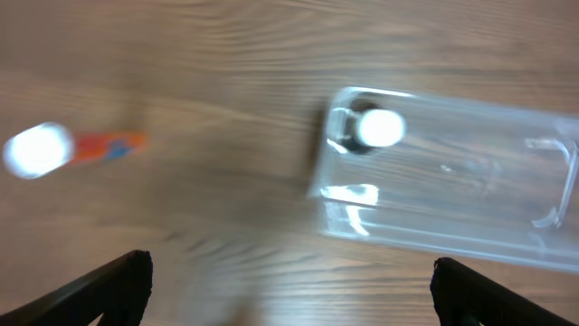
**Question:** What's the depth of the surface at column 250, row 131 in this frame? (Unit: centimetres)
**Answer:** Approx. 34.6 centimetres

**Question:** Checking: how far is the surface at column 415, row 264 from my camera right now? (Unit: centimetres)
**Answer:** Approx. 36.3 centimetres

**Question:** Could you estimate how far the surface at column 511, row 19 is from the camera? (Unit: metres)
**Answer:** Approx. 0.327 metres

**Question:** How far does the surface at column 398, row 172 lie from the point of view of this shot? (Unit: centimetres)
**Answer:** Approx. 34.9 centimetres

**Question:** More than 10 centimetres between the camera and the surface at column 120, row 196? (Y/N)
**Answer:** Y

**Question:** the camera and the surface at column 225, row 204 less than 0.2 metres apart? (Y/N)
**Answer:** N

